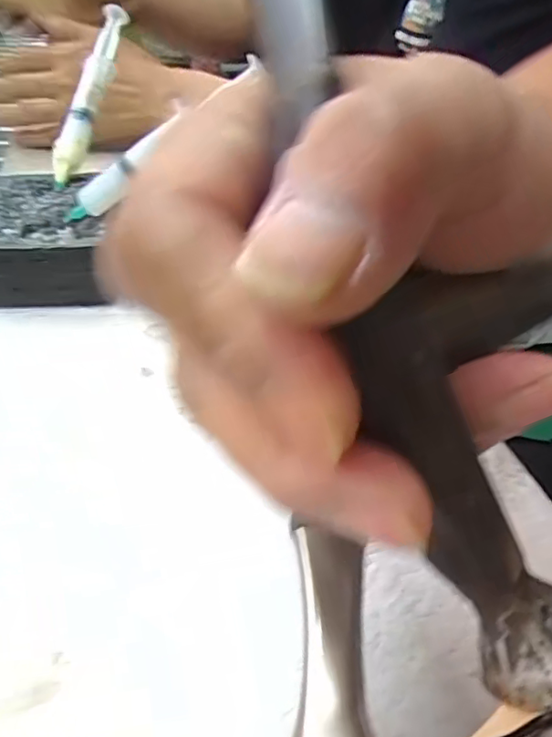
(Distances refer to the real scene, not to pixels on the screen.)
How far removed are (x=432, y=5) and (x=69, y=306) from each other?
0.490 meters

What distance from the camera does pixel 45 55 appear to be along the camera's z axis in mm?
547

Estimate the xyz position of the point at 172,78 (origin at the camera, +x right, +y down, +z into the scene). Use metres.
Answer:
(-0.091, -0.255, 0.549)

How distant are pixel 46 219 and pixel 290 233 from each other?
317mm

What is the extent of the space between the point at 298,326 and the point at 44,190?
14.52 inches

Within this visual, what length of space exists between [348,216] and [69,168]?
368 mm

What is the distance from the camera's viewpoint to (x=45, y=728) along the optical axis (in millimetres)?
158

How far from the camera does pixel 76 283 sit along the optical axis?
32.9cm

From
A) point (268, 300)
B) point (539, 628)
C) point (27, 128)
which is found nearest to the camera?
point (268, 300)

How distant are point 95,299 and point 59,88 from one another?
0.301 metres

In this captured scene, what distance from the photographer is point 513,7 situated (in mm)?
514

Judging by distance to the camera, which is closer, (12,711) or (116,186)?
(12,711)

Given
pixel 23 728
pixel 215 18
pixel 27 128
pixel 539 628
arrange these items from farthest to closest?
pixel 215 18 → pixel 27 128 → pixel 23 728 → pixel 539 628

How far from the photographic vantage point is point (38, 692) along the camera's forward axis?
0.165 m

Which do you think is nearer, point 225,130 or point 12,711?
point 225,130

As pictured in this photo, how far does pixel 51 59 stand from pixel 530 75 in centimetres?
41.6

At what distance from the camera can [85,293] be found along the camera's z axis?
333 millimetres

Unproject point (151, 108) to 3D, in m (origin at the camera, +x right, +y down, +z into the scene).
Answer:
(-0.110, -0.230, 0.549)

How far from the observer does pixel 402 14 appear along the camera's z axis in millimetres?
633

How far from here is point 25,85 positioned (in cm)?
54.1

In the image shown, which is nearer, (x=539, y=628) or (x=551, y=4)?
(x=539, y=628)

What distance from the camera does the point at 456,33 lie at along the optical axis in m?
0.511

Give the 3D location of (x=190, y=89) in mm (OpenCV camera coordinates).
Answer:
(-78, -254, 568)
